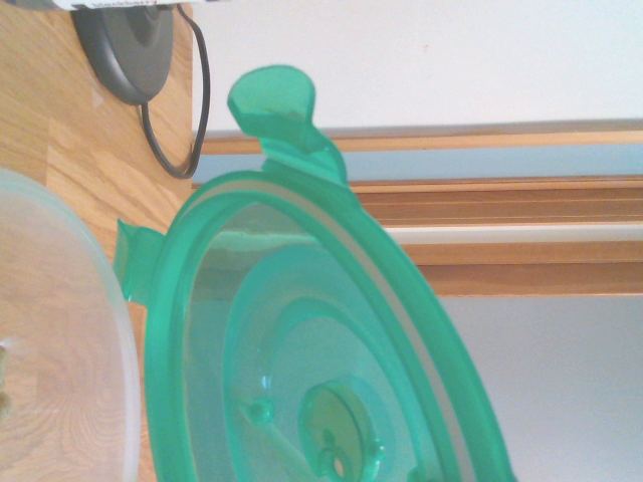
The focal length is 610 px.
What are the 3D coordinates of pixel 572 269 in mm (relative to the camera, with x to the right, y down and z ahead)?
(761, 104, 1877)

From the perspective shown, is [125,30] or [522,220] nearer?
[125,30]

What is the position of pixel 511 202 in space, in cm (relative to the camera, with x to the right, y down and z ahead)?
(54.6, -9.6, 176.9)

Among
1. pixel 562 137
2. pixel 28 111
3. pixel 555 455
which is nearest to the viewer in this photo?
pixel 28 111

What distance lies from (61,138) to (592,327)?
5.772ft

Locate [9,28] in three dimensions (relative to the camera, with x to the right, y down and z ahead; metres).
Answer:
(-0.157, -0.104, 0.308)

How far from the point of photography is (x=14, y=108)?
0.313 metres

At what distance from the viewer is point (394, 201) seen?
1805mm

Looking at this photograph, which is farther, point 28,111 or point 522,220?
point 522,220

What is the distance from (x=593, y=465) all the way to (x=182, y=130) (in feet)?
5.308

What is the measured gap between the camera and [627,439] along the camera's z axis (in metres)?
1.719

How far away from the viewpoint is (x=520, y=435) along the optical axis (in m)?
1.739

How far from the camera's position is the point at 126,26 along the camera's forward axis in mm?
414

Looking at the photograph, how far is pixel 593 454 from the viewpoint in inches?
67.68

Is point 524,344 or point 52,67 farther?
point 524,344

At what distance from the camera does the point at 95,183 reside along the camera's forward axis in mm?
406

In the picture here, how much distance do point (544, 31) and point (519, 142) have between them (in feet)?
0.680

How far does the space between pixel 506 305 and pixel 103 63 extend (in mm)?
1653

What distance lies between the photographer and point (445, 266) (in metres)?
1.915

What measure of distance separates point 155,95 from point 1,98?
6.92 inches

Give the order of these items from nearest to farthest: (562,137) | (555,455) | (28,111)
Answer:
(28,111) < (562,137) < (555,455)

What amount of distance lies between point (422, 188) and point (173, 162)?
1.280 meters

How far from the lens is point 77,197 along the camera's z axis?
1.249ft
